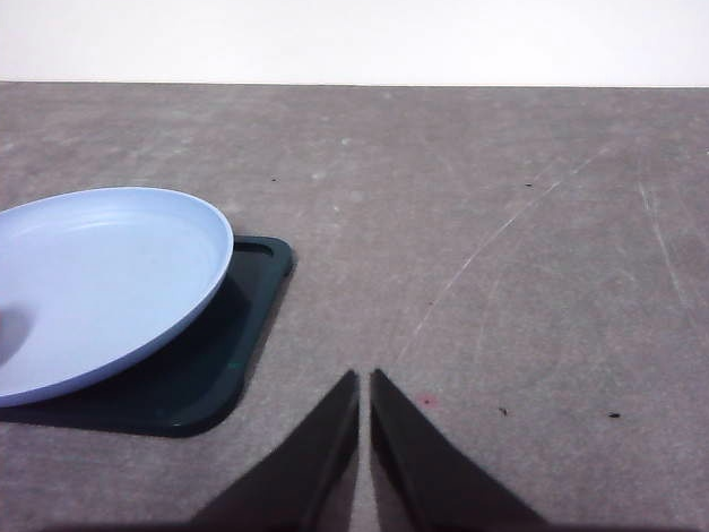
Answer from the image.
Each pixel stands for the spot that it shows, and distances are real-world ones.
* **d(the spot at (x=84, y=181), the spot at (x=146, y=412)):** 30.1 cm
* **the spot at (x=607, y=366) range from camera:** 27.4 cm
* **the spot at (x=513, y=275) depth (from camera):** 34.3 cm
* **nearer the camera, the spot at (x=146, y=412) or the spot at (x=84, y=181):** the spot at (x=146, y=412)
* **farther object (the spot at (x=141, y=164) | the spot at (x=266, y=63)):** the spot at (x=266, y=63)
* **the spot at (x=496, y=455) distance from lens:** 23.2 cm
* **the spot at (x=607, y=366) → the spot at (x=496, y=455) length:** 8.9 cm
